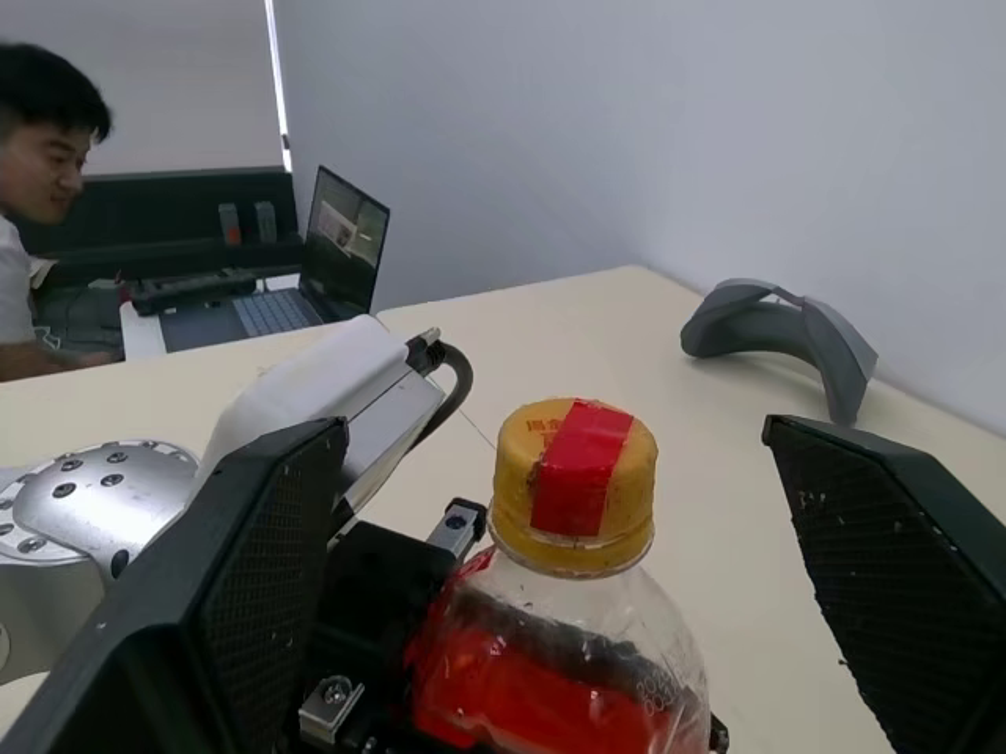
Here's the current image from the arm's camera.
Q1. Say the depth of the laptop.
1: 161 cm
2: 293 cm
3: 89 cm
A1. 3: 89 cm

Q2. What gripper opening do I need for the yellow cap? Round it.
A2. 3 cm

